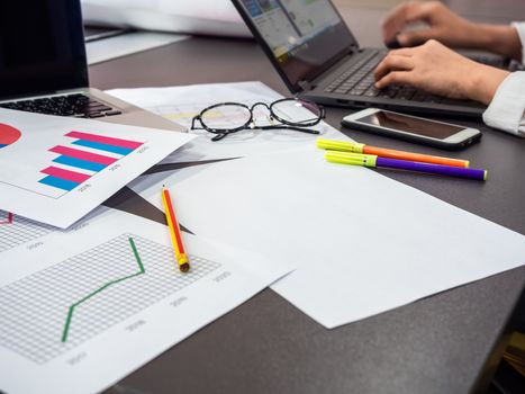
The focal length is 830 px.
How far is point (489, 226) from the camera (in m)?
0.62
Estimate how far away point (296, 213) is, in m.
0.63
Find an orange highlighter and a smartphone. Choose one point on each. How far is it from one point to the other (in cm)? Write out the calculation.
Orange highlighter: pixel (388, 152), depth ≈ 71.3 cm
Smartphone: pixel (413, 128), depth ≈ 76.3 cm
Difference across the image ≈ 3.9 cm
Depth difference = 76.3 - 71.3 = 5.0 cm
Distance = √(difference across the image² + depth difference²) = √(3.9² + 5.0²) = 6.3 cm
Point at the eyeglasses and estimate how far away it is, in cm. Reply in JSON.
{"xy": [245, 117], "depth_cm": 82.4}
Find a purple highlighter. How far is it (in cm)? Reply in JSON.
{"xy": [404, 164], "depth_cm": 69.5}
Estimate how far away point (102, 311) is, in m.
0.53
